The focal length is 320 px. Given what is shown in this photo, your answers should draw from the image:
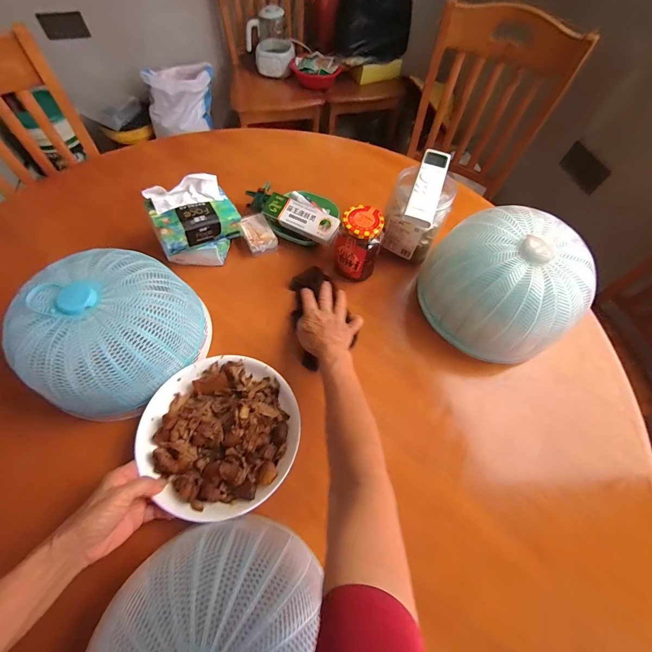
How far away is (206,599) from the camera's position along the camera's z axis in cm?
28.6

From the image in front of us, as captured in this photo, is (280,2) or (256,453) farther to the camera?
(280,2)

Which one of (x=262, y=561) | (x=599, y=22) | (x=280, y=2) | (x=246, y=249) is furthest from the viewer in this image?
(x=280, y=2)

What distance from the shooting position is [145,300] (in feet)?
1.446

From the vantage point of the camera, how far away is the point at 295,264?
60.4 centimetres

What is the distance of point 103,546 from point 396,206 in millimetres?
602

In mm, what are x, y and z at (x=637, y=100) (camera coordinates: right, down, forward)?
(1138, -824, 1167)

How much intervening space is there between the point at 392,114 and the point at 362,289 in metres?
1.527

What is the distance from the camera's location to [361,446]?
0.307 meters

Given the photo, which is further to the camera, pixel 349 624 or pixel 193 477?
pixel 193 477

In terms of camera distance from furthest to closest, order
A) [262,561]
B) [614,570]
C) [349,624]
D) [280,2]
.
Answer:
[280,2], [614,570], [262,561], [349,624]

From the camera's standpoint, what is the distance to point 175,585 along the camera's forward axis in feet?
0.959

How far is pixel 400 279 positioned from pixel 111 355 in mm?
472

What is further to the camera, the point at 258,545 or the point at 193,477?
the point at 193,477

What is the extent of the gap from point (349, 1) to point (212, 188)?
139.4 cm

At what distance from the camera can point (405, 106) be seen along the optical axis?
5.408 ft

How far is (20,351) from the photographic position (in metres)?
0.380

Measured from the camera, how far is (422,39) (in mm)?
1475

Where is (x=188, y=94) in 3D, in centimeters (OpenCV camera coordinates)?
(-61.2, -102.9, 141.6)

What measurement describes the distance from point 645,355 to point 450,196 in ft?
2.831

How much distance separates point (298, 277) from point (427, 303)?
0.227 metres

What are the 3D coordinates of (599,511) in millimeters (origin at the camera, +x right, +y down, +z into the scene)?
(367, 248, 428)

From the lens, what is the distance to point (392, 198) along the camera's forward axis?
0.546 metres
